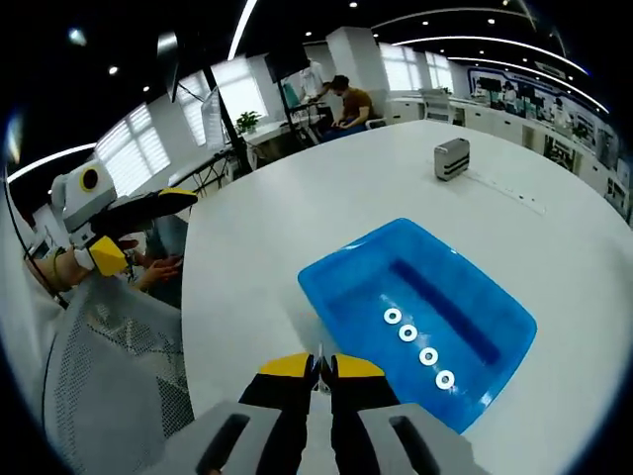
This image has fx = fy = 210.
The surface at <224, 332> has a depth from the camera of 0.21 m.
The z-distance from the camera to the surface at <394, 141> is 0.57 m.
The camera is separated from the surface at <270, 78> by 2.95 m.
The distance between the lens and the surface at <264, 159> is 2.44 m.
Looking through the camera, the surface at <260, 152> is about 2.48 m away.
In camera coordinates, the surface at <411, 100> has a depth of 2.17 m.
